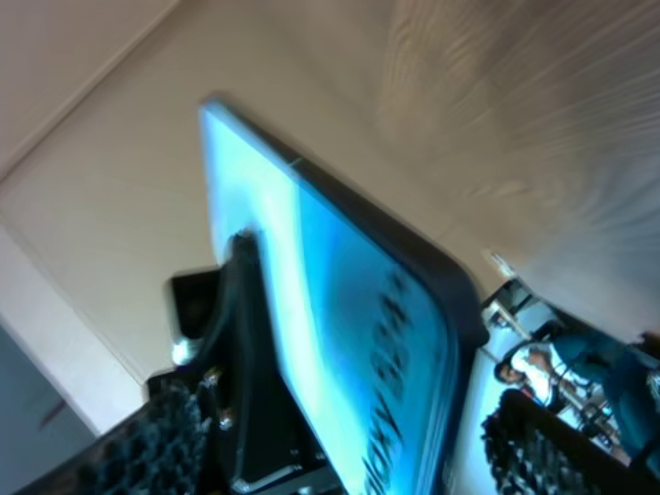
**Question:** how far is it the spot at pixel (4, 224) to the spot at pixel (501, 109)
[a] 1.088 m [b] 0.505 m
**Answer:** a

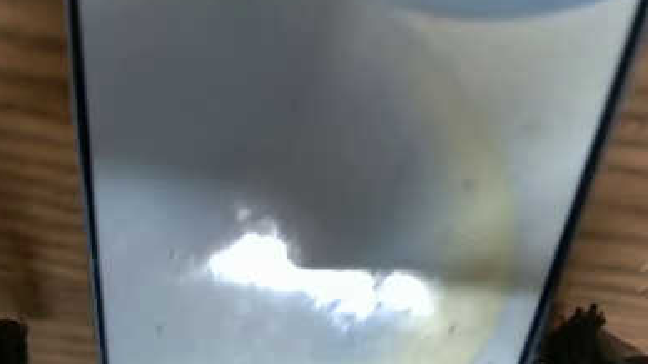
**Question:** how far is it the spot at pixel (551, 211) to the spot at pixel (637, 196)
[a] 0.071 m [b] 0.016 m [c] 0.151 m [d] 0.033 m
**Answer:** b

